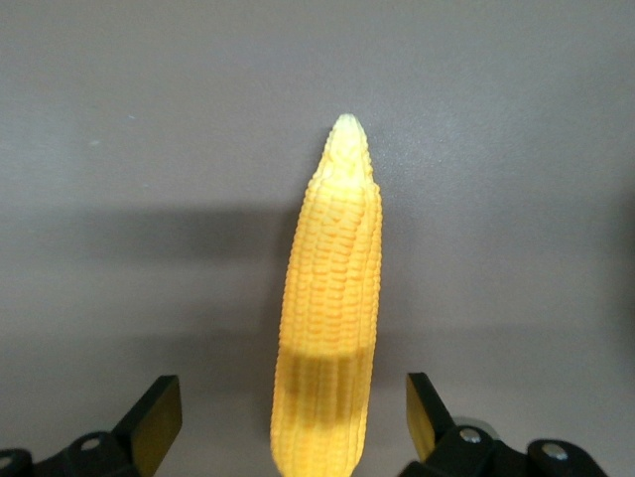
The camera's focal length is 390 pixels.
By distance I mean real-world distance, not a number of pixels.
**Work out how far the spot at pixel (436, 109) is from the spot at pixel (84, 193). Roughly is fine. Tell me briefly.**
Just about 20 centimeters.

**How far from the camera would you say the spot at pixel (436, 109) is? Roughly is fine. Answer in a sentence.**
It's roughly 20 centimeters from the lens.

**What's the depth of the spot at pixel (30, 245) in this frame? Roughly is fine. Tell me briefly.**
Depth: 21 centimeters.

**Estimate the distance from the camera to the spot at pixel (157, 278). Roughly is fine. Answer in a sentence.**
It's 22 centimeters away.

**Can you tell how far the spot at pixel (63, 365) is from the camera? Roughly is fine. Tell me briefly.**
Approximately 22 centimeters.

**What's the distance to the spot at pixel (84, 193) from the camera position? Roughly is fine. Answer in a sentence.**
The depth is 21 centimeters.

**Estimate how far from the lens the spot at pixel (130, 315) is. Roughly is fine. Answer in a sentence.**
The depth is 22 centimeters.

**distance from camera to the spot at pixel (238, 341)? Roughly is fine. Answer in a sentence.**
The camera is 22 centimeters from the spot at pixel (238, 341).

